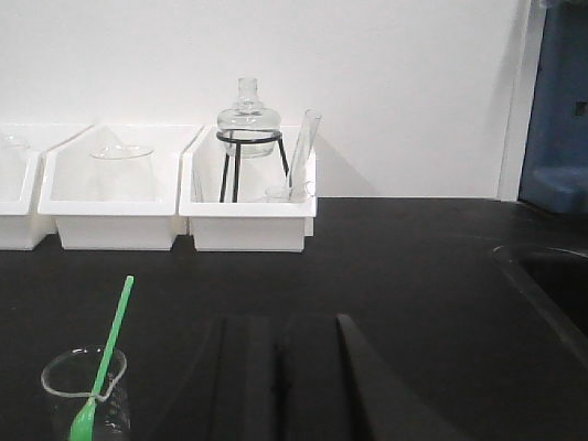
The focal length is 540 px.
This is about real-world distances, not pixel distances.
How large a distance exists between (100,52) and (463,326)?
59.7cm

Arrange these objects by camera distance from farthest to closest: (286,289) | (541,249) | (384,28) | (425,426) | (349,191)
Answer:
(349,191) > (384,28) > (541,249) > (286,289) > (425,426)

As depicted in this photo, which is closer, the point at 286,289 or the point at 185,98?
the point at 286,289

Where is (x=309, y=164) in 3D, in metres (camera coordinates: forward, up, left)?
(0.618, 0.063, -0.018)

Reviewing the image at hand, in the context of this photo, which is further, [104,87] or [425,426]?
[104,87]

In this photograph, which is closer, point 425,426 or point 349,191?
point 425,426

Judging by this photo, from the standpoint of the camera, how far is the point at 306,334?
0.354 ft

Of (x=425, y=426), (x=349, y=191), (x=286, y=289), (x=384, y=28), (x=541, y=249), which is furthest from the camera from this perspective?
(x=349, y=191)

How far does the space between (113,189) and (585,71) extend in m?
0.640

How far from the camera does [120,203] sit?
59.6 cm

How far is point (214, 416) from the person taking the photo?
0.263ft

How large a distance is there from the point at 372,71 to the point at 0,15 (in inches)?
20.38

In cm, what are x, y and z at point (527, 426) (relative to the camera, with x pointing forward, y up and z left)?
(37.3, -13.7, -15.5)

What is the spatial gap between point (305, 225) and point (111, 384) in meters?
0.386

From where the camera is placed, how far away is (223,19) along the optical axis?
744 mm

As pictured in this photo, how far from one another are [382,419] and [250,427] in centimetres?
1.9

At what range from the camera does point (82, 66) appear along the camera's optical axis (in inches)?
30.04

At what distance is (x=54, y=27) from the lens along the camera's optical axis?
74.4cm

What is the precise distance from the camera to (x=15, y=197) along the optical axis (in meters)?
0.749

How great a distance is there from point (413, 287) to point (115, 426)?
1.078 ft

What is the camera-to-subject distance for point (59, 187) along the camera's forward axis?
2.026 ft

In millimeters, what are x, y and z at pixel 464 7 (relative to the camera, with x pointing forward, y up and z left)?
(744, 289, -231)

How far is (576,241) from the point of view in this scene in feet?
2.234
